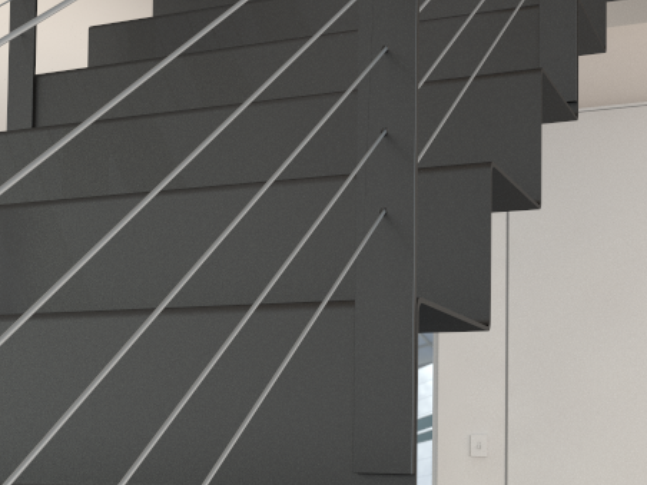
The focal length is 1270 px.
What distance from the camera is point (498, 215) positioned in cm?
433

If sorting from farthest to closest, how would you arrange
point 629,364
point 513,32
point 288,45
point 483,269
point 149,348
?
point 629,364
point 288,45
point 513,32
point 483,269
point 149,348

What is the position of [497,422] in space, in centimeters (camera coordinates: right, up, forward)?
(57, -60, 421)

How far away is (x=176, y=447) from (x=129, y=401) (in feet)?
0.21

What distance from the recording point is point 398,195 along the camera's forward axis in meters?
1.05

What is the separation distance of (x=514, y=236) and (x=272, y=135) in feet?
8.98

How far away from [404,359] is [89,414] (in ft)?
0.98

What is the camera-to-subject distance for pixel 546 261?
425 cm

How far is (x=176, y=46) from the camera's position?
2299 millimetres

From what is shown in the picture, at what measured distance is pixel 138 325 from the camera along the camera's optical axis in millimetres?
1120

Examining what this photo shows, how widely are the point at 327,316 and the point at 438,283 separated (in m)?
0.26

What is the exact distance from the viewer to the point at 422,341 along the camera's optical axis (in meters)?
4.42

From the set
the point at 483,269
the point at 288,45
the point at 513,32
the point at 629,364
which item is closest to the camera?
the point at 483,269

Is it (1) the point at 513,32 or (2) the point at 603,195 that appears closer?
(1) the point at 513,32

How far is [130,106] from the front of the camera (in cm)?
203

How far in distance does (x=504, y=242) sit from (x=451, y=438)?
674mm

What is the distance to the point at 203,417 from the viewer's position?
3.55 feet

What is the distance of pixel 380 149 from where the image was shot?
106 cm

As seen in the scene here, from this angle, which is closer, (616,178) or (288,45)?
(288,45)

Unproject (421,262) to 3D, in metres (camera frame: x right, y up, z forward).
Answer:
(0.10, -0.02, 1.30)

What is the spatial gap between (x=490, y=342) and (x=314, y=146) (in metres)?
2.73

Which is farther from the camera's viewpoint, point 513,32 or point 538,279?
point 538,279

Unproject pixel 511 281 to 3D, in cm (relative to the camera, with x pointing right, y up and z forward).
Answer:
(62, -13, 427)
